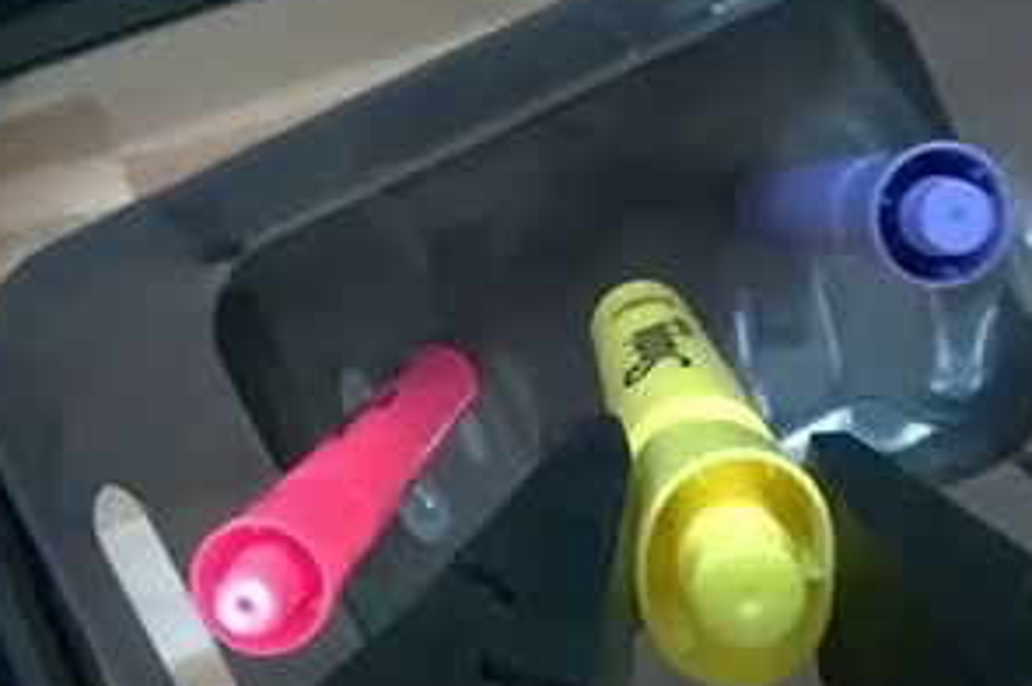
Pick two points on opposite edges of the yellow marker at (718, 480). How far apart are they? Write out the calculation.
Real size ≈ 1.4 cm
Opposite edges: (634, 495), (796, 467)
Apparent size = √((796 − 634)² + (495 − 467)²) = 164 px
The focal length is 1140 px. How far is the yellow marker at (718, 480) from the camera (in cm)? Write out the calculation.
Depth = focal length × real size ÷ apparent size = 1140 × 1.4 ÷ 164 = 9.7 cm
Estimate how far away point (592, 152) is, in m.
0.26
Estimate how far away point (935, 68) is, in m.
0.26
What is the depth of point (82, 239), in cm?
17.7
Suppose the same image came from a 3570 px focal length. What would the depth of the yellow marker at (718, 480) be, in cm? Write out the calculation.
Depth = focal length × real size ÷ apparent size = 3570 × 1.4 ÷ 164 = 30.5 cm
